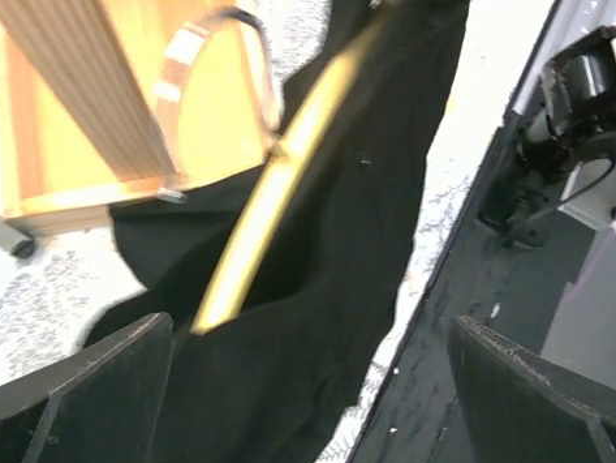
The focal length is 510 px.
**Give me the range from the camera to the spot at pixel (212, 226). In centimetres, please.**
43.9 cm.

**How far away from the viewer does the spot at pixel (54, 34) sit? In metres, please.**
0.260 m.

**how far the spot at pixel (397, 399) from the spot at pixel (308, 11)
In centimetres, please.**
40.8 cm.

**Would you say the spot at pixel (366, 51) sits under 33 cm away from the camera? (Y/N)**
Y.

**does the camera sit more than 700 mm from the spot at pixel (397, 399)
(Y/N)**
N.

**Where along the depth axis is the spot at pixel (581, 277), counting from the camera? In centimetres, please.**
49.3 cm.

